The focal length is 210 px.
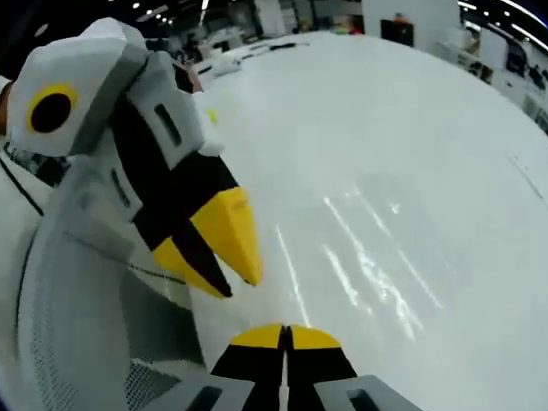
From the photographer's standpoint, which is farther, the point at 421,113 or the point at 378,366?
the point at 421,113

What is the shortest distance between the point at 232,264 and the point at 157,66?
11.0 cm

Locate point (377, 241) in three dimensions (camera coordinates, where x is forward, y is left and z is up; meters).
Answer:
(0.190, -0.102, -0.035)

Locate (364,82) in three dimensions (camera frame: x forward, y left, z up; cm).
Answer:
(42.3, -21.7, 30.7)

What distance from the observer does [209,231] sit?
0.319 ft

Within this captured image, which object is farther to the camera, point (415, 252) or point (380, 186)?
point (380, 186)

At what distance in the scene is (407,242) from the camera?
18.0cm

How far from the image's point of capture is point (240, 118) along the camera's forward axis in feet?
1.310

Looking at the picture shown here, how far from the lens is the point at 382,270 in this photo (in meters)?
0.171

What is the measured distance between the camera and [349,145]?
283mm

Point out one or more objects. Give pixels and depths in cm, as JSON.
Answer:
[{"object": "table", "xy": [412, 186], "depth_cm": 21.8}]

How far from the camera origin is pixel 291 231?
0.218 meters

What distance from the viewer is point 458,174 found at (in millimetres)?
212

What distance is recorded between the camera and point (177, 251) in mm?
105

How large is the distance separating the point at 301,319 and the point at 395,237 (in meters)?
0.122

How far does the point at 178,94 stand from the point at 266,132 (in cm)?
27.2

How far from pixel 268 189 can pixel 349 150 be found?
127 mm

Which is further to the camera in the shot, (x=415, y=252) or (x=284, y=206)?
(x=284, y=206)
